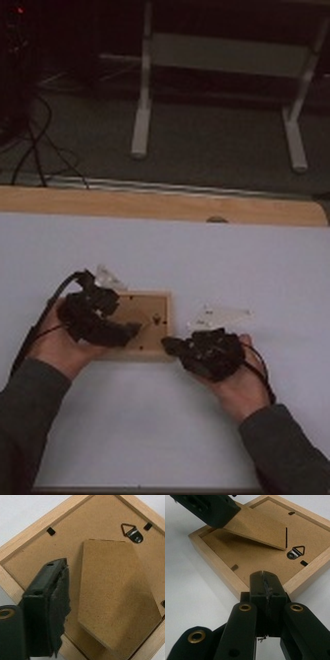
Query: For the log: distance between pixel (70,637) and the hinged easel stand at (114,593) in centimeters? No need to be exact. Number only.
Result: 4
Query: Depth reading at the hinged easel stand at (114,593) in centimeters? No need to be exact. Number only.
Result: 12
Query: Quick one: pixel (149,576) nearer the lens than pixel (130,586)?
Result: nope
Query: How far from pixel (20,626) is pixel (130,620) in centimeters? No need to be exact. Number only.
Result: 6
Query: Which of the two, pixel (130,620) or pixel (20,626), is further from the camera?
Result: pixel (130,620)
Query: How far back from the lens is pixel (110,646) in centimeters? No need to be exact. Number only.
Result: 11
